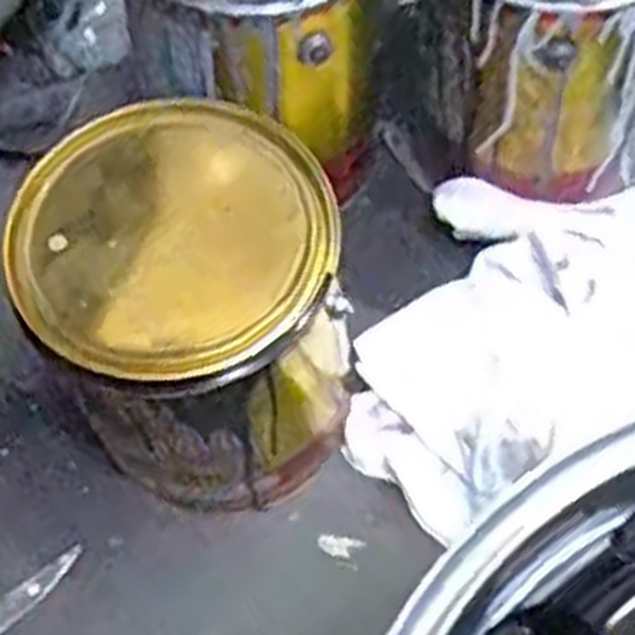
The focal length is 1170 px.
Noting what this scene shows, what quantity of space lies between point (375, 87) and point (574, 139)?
132 millimetres

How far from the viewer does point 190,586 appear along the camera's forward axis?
0.71 m

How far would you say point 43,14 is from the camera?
85.0 cm

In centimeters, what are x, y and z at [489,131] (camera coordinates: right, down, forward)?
(10.6, -11.5, 72.1)

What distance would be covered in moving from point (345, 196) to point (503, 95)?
14.9 cm

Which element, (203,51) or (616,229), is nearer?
(203,51)

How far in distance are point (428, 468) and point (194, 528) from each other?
5.81 inches

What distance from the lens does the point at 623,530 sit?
52.6cm

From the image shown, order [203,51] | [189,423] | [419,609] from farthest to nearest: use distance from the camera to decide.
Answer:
[203,51] > [189,423] > [419,609]

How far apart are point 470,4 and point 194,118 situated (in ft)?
0.55

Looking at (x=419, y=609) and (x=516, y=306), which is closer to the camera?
(x=419, y=609)

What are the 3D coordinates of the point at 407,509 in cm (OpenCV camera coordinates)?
(5.4, 11.6, 70.9)

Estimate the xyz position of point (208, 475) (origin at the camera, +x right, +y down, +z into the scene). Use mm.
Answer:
(-59, 86, 638)

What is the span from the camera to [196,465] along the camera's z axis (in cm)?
62.5

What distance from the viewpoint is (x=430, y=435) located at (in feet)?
2.38

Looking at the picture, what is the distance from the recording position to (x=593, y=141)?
0.71 m

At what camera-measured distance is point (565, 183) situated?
744 mm

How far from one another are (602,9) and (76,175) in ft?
0.96

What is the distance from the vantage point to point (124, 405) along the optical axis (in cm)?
57.3

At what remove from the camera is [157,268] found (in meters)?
0.56

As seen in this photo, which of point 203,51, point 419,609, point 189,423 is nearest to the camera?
point 419,609

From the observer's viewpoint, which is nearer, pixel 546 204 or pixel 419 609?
pixel 419 609

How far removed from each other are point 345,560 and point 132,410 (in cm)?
19.6
